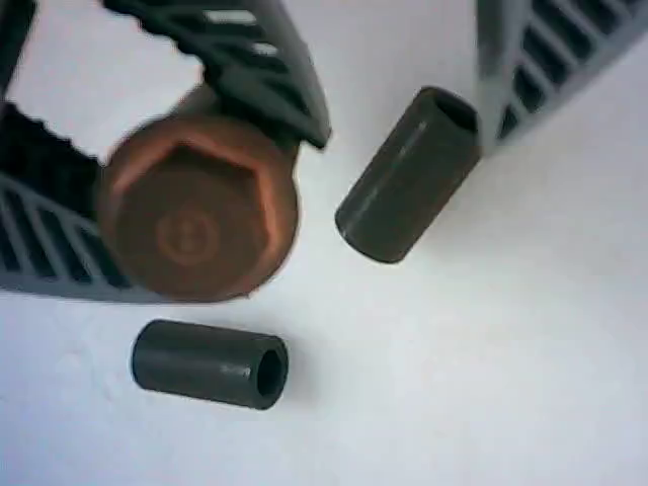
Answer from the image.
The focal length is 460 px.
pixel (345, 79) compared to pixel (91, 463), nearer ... Pixel (91, 463).
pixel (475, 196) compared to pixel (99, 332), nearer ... Pixel (99, 332).
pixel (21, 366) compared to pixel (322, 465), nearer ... Pixel (21, 366).
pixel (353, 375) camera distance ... 21.1 cm.
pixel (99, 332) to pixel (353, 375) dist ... 10.9 cm.
